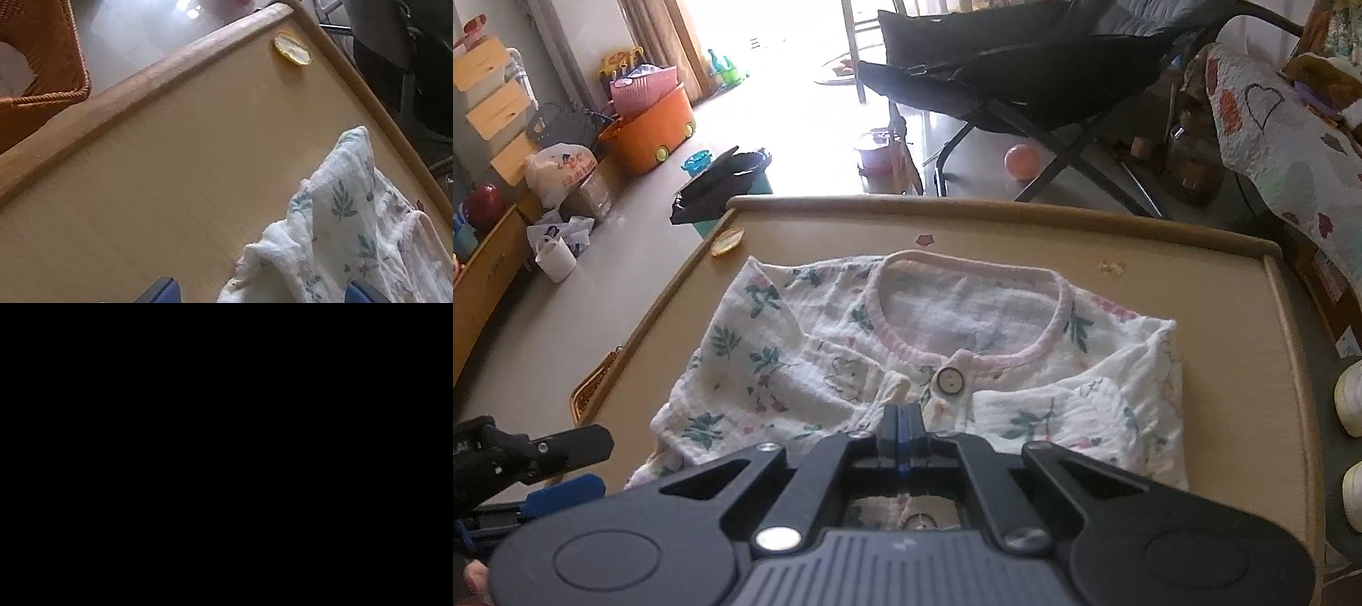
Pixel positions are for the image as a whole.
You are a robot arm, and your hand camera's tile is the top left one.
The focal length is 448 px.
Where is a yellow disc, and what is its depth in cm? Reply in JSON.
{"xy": [291, 47], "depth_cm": 33.1}
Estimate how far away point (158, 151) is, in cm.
20.8
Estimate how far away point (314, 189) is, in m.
0.24
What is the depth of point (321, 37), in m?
0.37
